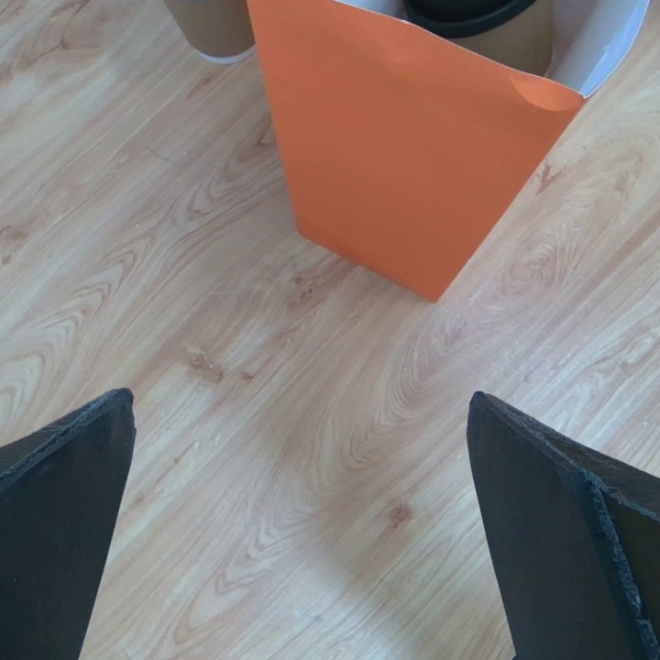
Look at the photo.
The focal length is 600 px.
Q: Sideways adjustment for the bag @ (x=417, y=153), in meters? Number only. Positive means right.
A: 0.044
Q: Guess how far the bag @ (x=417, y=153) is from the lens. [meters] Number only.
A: 0.230
